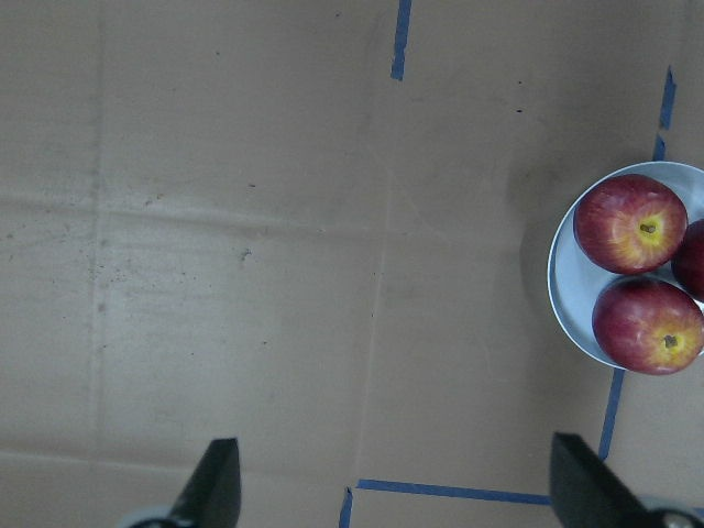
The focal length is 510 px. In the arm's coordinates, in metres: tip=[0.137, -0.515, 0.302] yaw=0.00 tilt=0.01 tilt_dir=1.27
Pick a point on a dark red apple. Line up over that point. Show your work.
Dark red apple: at (688, 261)
Spot straight below the gripper: (367, 301)
Offset right in the picture ≈ 0.267 m
Offset up in the picture ≈ 0.036 m
Picture right, in the arm's axes = (cos(yaw), sin(yaw)) = (cos(0.00), sin(0.00)) = (1.000, 0.000)
Picture up, in the arm's axes = (-sin(yaw), cos(yaw)) = (0.000, 1.000)
Move = offset right · picture right + offset up · picture up = 0.267 · (1.000, 0.000) + 0.036 · (0.000, 1.000) = (0.267, 0.036) m
Goal = tip + move = (0.137, -0.515) + (0.267, 0.036) = (0.404, -0.479) m
Distance to move = √(0.267² + 0.036²) = 0.269 m
Lined up to begin with (within 0.02 m)? 0.269 ≥ 0.02, so no
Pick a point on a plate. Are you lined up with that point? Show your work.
Plate: at (578, 281)
Spot straight below the gripper: (367, 301)
Offset right in the picture ≈ 0.190 m
Offset up in the picture ≈ 0.017 m
Picture right, in the arm's axes = (cos(yaw), sin(yaw)) = (cos(0.00), sin(0.00)) = (1.000, 0.000)
Picture up, in the arm's axes = (-sin(yaw), cos(yaw)) = (0.000, 1.000)
Move = offset right · picture right + offset up · picture up = 0.190 · (1.000, 0.000) + 0.017 · (0.000, 1.000) = (0.190, 0.017) m
Goal = tip + move = (0.137, -0.515) + (0.190, 0.017) = (0.327, -0.498) m
Distance to move = √(0.190² + 0.017²) = 0.191 m
Lined up (within 0.02 m)? 0.191 ≥ 0.02, so no
